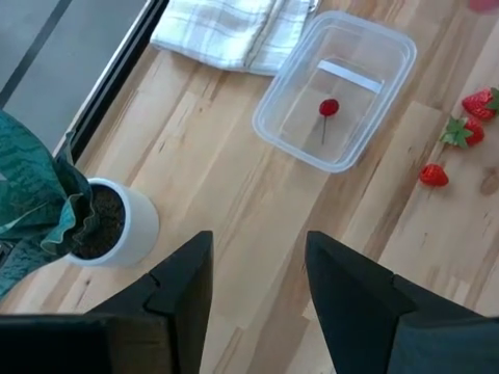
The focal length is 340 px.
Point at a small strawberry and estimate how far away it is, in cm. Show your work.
Location: (483, 104)
Endpoints: (487, 89), (495, 117)
Size in pixels = √((495 − 487)² + (117 − 89)²) = 29 px
Actual size ≈ 3.2 cm
Distance from the camera = focal length × actual size / size in pixels = 340 × 3.2 / 29 = 37.5 cm
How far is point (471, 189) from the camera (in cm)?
36.0
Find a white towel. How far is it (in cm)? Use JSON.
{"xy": [236, 34], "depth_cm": 43.8}
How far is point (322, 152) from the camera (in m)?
0.403
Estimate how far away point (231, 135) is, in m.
0.435
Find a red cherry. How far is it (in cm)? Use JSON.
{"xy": [329, 109], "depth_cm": 39.8}
